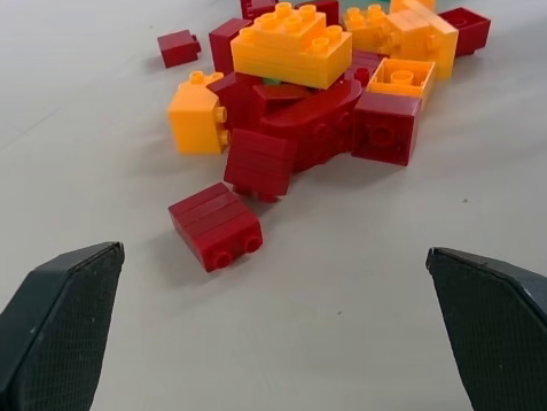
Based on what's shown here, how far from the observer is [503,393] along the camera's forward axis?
0.245 feet

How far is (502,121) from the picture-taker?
0.24 metres

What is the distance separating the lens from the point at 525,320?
0.07m

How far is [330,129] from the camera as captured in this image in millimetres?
218

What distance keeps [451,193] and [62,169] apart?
20.5cm

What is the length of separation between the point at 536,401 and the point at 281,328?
0.10 m

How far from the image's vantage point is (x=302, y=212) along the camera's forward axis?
0.20 metres

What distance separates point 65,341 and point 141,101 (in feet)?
0.85

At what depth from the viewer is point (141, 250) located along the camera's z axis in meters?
0.19

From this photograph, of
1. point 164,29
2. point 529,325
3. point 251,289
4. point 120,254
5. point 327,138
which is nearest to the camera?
point 529,325

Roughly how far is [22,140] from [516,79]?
11.85 inches

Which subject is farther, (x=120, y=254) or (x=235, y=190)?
(x=235, y=190)

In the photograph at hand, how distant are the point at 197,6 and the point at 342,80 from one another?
25.0 centimetres

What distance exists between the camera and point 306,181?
21.9cm

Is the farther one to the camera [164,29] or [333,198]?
[164,29]

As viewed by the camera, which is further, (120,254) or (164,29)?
(164,29)

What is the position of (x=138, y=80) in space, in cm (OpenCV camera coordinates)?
(-9.9, -9.1, 32.8)

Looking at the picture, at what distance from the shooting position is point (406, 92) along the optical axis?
22.5 cm

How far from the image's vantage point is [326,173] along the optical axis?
221 millimetres

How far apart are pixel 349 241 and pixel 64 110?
0.745 feet

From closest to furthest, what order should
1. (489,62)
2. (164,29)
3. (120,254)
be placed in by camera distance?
(120,254) → (489,62) → (164,29)

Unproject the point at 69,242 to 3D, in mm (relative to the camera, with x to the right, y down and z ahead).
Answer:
(-96, 18, 205)

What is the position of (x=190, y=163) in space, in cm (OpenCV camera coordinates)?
(-4.4, -2.2, 23.9)
